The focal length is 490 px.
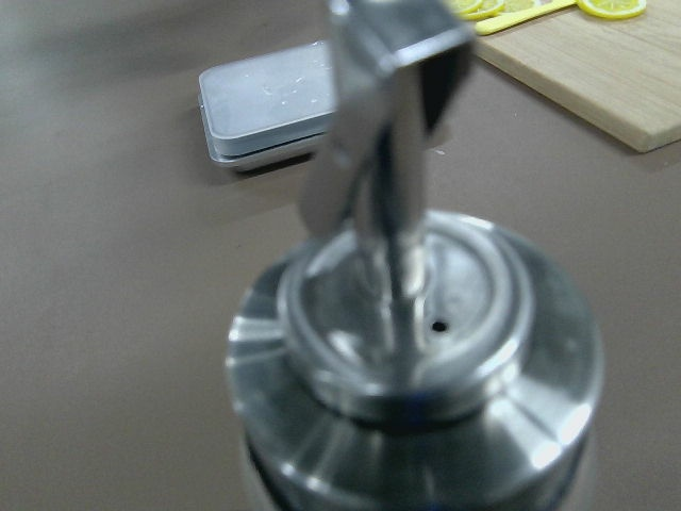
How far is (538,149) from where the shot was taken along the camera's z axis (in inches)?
14.55

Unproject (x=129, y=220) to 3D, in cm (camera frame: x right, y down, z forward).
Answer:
(-16.2, -2.5, 37.5)

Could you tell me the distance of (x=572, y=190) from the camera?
1.088 ft

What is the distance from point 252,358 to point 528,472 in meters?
0.090

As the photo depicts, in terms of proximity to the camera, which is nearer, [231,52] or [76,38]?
[231,52]

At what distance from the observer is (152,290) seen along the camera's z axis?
0.317 metres

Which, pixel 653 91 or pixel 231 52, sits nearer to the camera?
pixel 653 91

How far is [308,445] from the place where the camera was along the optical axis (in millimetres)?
143

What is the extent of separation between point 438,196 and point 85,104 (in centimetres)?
42.0

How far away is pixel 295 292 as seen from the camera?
161mm

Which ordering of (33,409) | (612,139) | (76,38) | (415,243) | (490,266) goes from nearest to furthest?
(415,243), (490,266), (33,409), (612,139), (76,38)

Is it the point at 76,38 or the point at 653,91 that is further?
the point at 76,38

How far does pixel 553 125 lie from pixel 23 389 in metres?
0.406

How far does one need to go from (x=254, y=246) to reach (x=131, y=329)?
0.093 metres

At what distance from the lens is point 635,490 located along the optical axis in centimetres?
19.6

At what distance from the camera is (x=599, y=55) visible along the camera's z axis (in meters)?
0.427

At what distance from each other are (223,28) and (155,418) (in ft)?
1.859

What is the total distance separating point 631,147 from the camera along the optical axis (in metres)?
0.354

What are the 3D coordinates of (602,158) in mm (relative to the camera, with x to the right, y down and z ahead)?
(187, -69, 352)

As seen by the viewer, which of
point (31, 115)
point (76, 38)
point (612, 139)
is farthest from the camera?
point (76, 38)

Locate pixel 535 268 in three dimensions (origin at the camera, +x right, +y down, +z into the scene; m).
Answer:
(0.091, 0.007, 0.232)

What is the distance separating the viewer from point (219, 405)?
25.0 cm

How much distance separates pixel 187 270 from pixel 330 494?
0.729 ft
